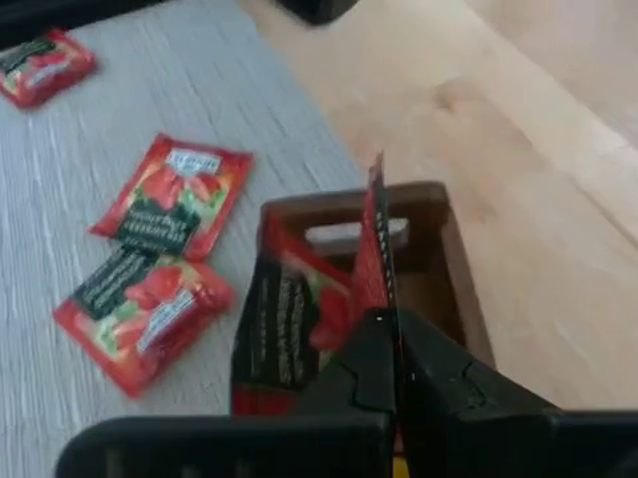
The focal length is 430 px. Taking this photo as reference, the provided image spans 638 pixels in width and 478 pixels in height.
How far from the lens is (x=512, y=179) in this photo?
22.9 cm

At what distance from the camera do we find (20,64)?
32.3cm

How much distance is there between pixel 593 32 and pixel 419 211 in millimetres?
234

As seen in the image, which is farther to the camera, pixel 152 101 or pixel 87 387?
pixel 152 101

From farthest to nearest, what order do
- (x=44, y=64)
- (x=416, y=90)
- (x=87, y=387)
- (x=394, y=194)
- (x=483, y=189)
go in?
(x=44, y=64), (x=416, y=90), (x=483, y=189), (x=87, y=387), (x=394, y=194)

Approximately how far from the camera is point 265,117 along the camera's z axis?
0.904 ft

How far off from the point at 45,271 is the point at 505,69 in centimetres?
29.8

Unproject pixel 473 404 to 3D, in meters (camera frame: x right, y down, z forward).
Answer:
(0.021, 0.023, 0.058)

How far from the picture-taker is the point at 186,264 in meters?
0.22

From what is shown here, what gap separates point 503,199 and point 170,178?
0.596ft

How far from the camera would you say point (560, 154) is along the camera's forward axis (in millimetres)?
234

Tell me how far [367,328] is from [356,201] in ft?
0.27

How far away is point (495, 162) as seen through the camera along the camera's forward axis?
236 millimetres

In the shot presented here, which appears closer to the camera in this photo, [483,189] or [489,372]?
[489,372]

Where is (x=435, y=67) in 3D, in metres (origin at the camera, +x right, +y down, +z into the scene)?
(0.078, -0.115, 0.284)

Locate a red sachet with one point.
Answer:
(372, 246)

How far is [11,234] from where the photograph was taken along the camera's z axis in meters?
0.25

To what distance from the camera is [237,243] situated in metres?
0.23

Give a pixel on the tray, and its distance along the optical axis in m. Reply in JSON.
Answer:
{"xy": [448, 266], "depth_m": 0.164}
